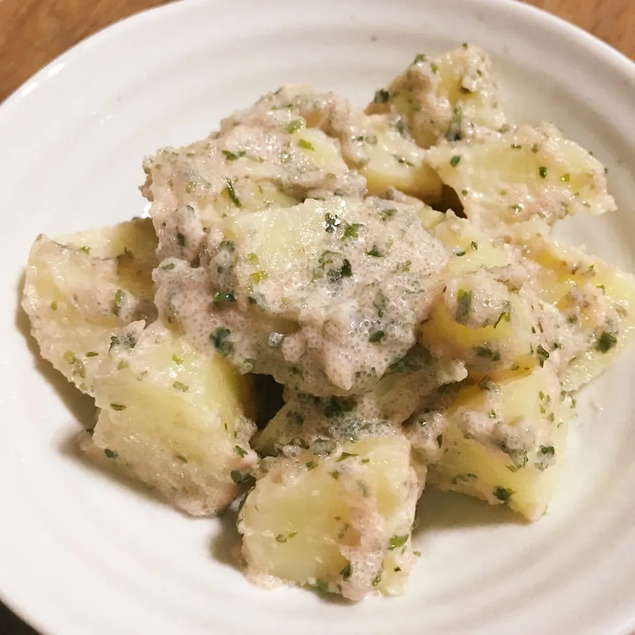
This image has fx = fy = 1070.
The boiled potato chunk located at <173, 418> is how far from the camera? 0.179 meters
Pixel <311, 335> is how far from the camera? 0.181 meters
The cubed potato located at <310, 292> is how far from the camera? 0.183 meters
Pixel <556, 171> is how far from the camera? 0.210 meters
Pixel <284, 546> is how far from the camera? 0.179 meters
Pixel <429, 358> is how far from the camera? 0.185 meters
